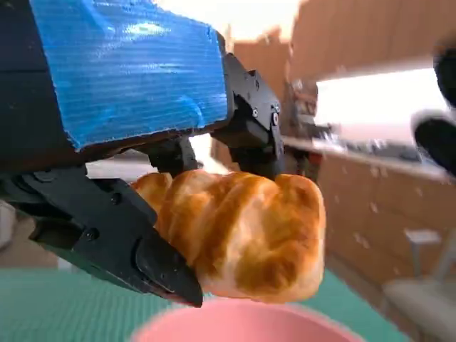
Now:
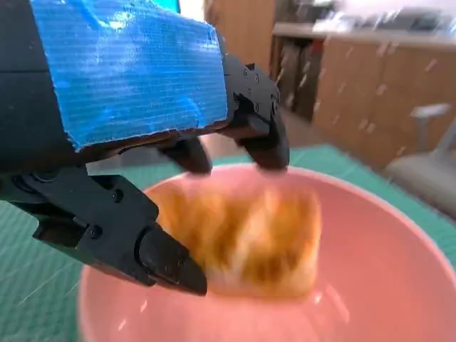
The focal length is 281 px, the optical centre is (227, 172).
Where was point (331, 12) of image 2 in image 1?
[325, 133]
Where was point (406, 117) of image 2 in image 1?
[399, 240]
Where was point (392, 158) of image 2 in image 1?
[388, 279]
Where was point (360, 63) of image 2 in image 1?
[354, 181]
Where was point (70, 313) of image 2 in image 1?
out of view
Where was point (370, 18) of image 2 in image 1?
[362, 143]
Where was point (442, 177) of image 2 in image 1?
[442, 310]
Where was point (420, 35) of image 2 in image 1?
[407, 164]
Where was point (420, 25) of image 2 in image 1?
[404, 155]
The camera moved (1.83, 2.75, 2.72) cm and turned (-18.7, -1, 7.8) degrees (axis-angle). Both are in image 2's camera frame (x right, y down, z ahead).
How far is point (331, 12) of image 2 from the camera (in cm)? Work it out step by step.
Same point in image 1: (325, 133)
Lens distortion: small
Corrected for the turn = (325, 133) rotated by (18.7, 1, -7.8) degrees = (329, 15)
Parallax in y = 15 - 12 = 3 px, too small to triangulate
Depth by eye ≈ 271.1 cm
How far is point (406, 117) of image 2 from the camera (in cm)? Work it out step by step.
Same point in image 1: (399, 240)
Lens distortion: small
Corrected for the turn = (399, 240) rotated by (18.7, 1, -7.8) degrees = (405, 123)
Parallax in y = 123 - 117 = 6 px, too small to triangulate
Depth by eye ≈ 171.3 cm
